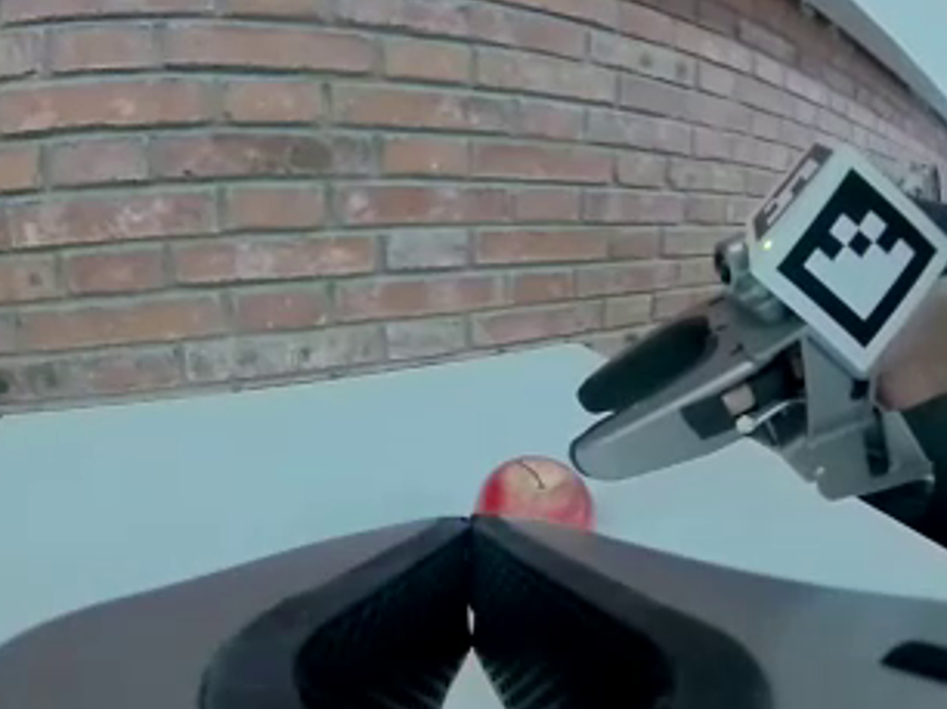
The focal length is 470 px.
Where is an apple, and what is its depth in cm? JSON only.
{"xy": [536, 496], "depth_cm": 28.0}
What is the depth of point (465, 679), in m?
0.227
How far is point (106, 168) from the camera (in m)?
0.408
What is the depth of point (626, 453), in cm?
19.5
